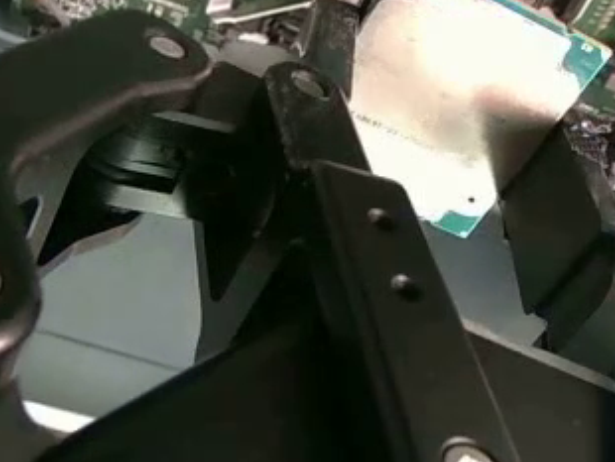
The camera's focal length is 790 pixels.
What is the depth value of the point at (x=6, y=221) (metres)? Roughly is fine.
0.07m
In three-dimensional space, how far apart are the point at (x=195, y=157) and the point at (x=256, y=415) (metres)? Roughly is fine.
0.05m
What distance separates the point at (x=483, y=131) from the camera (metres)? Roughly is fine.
0.15m
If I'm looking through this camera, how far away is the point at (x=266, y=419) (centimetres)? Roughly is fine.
7cm
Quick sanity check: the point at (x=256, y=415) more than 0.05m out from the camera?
yes
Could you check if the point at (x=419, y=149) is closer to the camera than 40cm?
yes
